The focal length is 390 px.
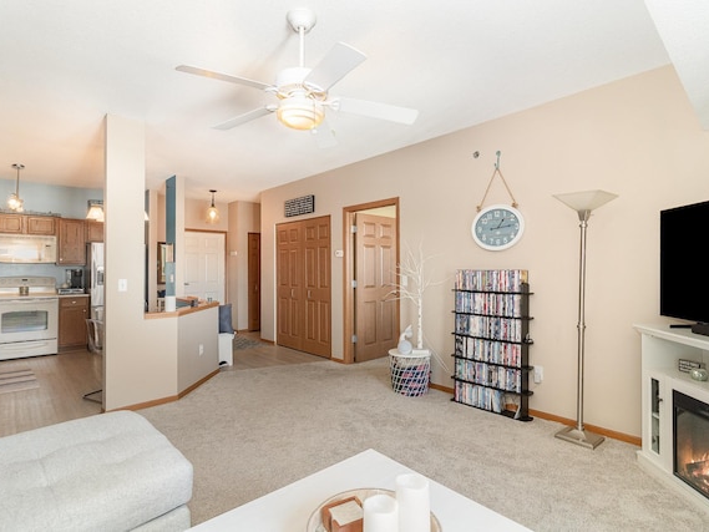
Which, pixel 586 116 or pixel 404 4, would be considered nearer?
pixel 404 4

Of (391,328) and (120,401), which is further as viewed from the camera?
(391,328)

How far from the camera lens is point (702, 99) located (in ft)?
7.33

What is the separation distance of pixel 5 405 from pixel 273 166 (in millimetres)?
3832

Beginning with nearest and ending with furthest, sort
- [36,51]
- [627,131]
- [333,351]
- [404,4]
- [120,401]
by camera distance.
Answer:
[404,4]
[36,51]
[627,131]
[120,401]
[333,351]

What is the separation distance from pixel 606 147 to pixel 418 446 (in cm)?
266

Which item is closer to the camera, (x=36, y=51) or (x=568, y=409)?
(x=36, y=51)

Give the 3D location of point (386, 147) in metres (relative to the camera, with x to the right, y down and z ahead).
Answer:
(0.37, -1.38, 4.53)

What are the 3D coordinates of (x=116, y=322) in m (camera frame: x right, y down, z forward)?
(-2.13, 0.50, 3.42)

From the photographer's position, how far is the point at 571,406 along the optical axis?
3211 mm

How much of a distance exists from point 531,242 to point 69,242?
22.2 ft

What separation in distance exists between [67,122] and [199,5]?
243 cm

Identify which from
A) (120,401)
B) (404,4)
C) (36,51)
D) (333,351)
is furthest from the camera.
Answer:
(333,351)

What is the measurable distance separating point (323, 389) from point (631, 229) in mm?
3090

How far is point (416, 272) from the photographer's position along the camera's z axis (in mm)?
4339

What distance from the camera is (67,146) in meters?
4.25

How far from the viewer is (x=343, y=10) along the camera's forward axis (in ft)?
6.80

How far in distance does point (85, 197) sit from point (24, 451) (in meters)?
6.05

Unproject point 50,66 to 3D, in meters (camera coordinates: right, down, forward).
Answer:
(-2.08, -1.36, 2.60)

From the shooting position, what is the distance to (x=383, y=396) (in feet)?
12.8

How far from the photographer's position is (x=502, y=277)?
3473 mm

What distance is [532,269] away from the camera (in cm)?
344

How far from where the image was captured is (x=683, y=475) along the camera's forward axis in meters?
2.22
